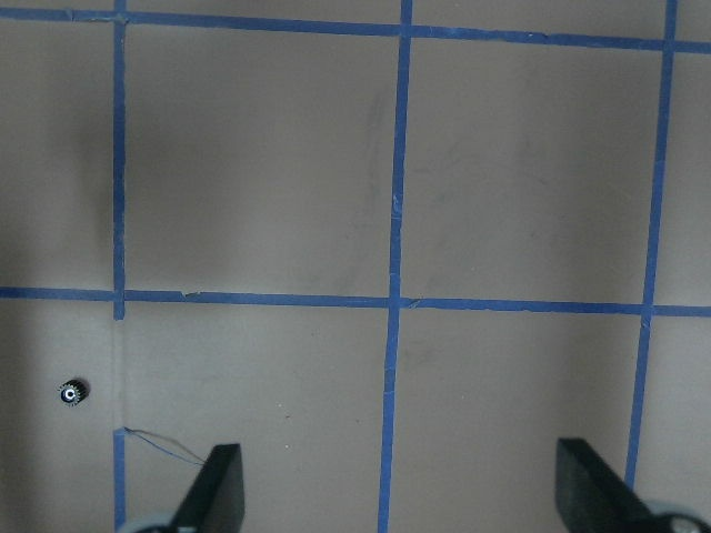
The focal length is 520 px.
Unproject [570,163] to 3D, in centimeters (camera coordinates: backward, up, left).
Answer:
(-46.1, 9.2, -19.0)

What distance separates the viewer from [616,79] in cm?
45.5

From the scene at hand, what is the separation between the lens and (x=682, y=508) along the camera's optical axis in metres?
0.50

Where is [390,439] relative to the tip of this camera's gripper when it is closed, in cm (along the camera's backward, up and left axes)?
(-32.1, -10.3, -1.9)

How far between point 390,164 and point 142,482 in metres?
0.37

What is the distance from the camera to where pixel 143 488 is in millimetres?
476

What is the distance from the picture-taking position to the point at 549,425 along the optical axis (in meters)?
0.49

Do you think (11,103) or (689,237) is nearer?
(11,103)

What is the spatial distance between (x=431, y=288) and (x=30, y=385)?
0.37 metres

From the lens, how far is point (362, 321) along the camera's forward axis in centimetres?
46.8

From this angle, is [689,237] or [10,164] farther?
[689,237]

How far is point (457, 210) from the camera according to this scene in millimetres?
461

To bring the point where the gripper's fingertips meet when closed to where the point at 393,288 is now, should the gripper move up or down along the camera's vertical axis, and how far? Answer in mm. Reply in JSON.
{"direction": "up", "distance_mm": 38}

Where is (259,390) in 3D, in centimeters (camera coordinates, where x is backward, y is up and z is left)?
(-47.1, -11.3, 9.0)

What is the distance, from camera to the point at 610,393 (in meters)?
0.49

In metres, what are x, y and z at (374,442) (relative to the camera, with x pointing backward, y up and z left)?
(-0.481, -0.164, -0.016)

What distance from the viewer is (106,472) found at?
0.47m

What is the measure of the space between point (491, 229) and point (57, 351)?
1.322 ft

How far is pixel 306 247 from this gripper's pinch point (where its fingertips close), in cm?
31.3

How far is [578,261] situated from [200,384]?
1.185 ft

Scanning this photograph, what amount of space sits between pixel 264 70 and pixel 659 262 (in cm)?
39.4

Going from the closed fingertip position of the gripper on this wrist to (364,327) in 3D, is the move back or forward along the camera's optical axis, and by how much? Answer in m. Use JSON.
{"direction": "forward", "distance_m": 0.309}

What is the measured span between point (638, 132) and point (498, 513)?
377 millimetres

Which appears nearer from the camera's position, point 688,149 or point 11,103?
point 11,103

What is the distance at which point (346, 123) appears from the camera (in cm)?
44.9
